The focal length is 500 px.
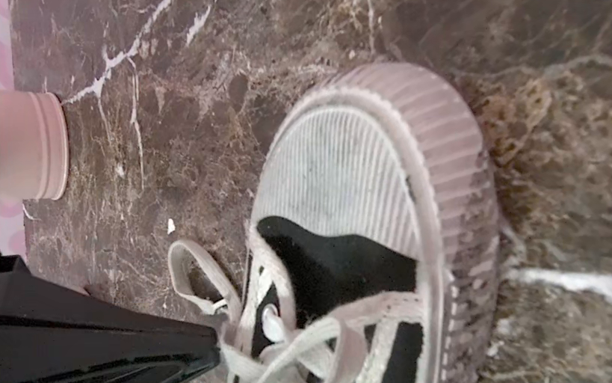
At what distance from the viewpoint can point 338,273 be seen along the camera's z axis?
0.15 metres

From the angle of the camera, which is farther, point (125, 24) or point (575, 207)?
point (125, 24)

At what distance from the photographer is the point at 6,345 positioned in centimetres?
16.6

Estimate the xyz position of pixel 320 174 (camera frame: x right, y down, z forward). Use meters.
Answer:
(0.005, -0.004, 0.156)

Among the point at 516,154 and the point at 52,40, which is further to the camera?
the point at 52,40

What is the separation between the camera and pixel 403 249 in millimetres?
133

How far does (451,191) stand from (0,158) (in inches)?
16.05

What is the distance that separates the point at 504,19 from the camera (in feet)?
0.50

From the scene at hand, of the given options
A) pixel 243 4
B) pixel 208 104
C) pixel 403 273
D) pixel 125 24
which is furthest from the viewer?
pixel 125 24

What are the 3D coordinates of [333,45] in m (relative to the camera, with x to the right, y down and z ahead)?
(0.012, -0.052, 0.206)

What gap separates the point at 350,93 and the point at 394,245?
0.141ft

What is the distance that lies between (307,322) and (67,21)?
0.38 metres

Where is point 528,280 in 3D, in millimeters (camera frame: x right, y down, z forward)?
(66, 25, 144)

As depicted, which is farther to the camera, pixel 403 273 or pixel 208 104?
pixel 208 104

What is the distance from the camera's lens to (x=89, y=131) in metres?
0.42

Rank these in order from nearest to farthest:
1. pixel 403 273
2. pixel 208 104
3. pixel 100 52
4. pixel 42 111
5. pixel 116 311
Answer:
pixel 403 273
pixel 116 311
pixel 208 104
pixel 100 52
pixel 42 111

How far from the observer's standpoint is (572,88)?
13.7cm

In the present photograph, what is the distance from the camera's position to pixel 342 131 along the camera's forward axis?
14.6 centimetres

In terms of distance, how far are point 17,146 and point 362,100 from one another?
1.265ft

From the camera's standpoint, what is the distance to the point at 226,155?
0.27m

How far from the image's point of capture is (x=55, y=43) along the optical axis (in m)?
0.47

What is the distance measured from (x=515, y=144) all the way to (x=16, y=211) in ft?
2.18

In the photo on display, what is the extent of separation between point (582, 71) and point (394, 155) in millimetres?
54
